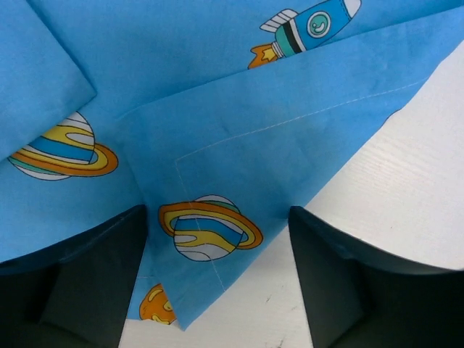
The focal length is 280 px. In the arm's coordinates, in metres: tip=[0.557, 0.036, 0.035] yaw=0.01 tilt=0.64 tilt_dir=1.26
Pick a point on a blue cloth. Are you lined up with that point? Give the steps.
Blue cloth: pixel (196, 135)
Spot straight below the gripper: (218, 209)
Gap right in the picture ≈ -0.011 m
Gap up in the picture ≈ 0.040 m
Picture right, in the arm's axes = (cos(yaw), sin(yaw)) = (cos(0.01), sin(0.01)) = (1.000, 0.010)
Picture up, in the arm's axes = (-sin(yaw), cos(yaw)) = (-0.010, 1.000)
Move = gap right · picture right + gap up · picture up = -0.011 · (1.000, 0.010) + 0.040 · (-0.010, 1.000) = (-0.011, 0.040) m
Goal = tip + move = (0.557, 0.036) + (-0.011, 0.040) = (0.546, 0.076) m
Length of the move = √((-0.011)² + 0.040²) = 0.041 m
Lined up (within 0.02 m)? 0.041 ≥ 0.02, so no
